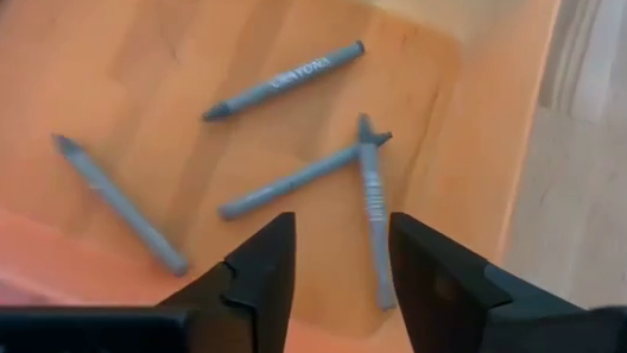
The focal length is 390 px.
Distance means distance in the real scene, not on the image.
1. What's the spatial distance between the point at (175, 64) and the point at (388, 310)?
15.4 centimetres.
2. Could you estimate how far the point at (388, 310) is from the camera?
17.0 centimetres.
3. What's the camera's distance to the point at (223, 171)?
17.9 centimetres.
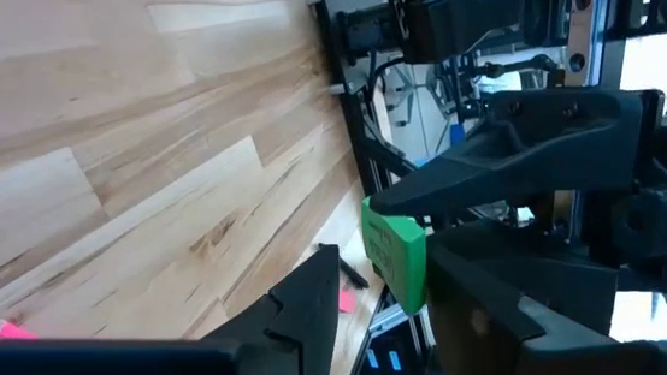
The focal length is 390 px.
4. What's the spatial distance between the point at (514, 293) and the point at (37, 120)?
21.8 centimetres.
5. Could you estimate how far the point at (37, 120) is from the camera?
19.2 centimetres.
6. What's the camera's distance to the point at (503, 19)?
42.4 centimetres.
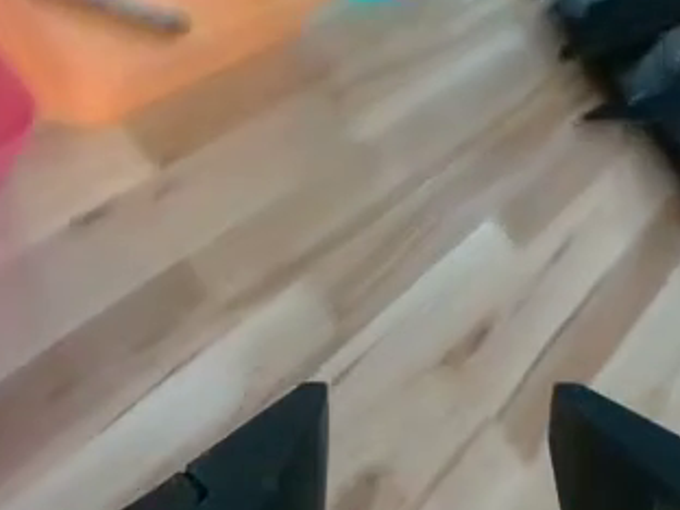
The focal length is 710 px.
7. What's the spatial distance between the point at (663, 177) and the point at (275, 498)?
57.6 centimetres.
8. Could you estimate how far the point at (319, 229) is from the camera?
40.2 centimetres.
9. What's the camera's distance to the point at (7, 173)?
33.7 centimetres.
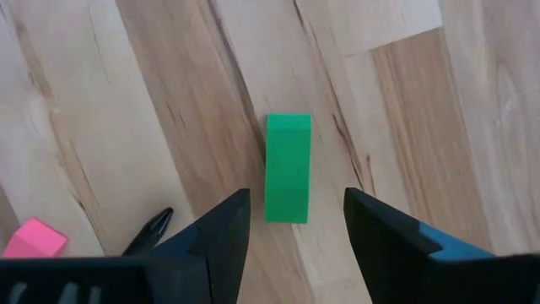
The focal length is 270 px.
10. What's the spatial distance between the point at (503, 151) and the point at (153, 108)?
16.1 centimetres.
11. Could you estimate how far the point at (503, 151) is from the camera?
12.2 centimetres.
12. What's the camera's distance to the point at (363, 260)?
8.9 centimetres.
